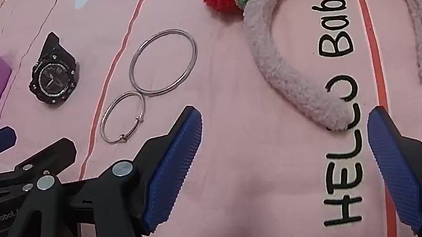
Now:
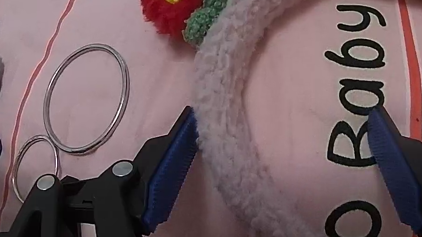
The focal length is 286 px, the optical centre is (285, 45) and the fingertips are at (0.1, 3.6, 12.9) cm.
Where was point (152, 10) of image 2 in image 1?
out of view
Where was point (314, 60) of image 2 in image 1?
[307, 11]
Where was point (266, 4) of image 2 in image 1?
out of view
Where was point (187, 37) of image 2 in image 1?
[238, 3]
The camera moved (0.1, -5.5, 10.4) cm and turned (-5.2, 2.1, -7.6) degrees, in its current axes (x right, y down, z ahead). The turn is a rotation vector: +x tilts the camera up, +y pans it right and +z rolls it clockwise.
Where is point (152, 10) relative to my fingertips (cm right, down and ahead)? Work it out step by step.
Match in image 1: out of view, so can't triangulate
Estimated depth ~ 12.8 cm
Right of the camera ~ -6.5 cm
Down from the camera ~ -1.7 cm
From the fingertips = (right, down, depth) - fingertips = (-6.5, -1.7, 12.8) - (0.1, 3.6, 12.9) = (-6.6, -5.3, -0.1) cm
Would the fingertips close on that exact spot? no
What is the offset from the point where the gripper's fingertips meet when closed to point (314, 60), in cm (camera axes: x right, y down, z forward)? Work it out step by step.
Match in image 1: (307, 11)
Lens distortion: small
With the camera's turn undone = (307, 11) rotated by (5.2, -2.1, 7.6) degrees = (303, -13)
Shift in y = -13 - 60 = -73 px
Pixels from centre = -13 - 45 = -58 px
Depth = (focal length * move down - pixels from centre * move ahead) / shift = (286 * (-5.5) - (-58) * 10.4) / (-73) = (-1573 - (-603.2)) / (-73) = -969.8 / (-73) = 13.3 cm
Right of the camera = (x - centre x) * depth / focal length = (314 - 285) * 13.3 / 286 = 1.3 cm
Down from the camera = (y - centre y) * depth / focal length = (60 - 45) * 13.3 / 286 = 0.7 cm
From the fingertips = (right, down, depth) - fingertips = (1.3, 0.7, 13.3) - (0.1, 3.6, 12.9) = (1.2, -2.9, 0.4) cm
Would the fingertips close on that exact spot? no
